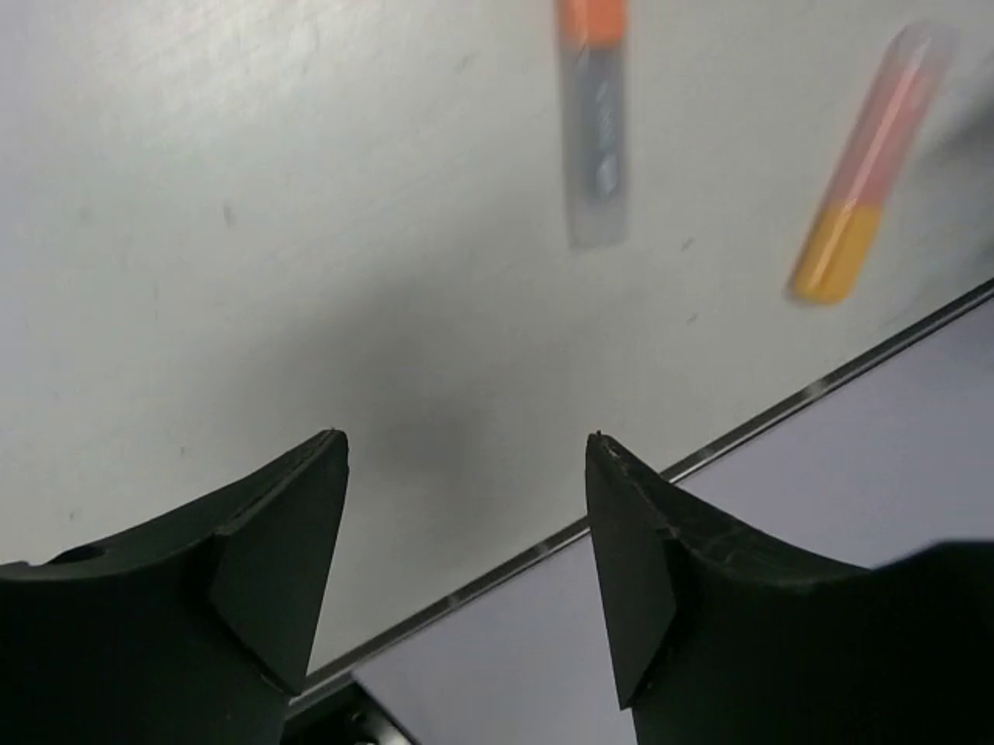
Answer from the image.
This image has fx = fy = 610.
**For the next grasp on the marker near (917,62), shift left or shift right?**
right

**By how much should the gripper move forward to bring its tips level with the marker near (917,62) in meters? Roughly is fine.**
0.18

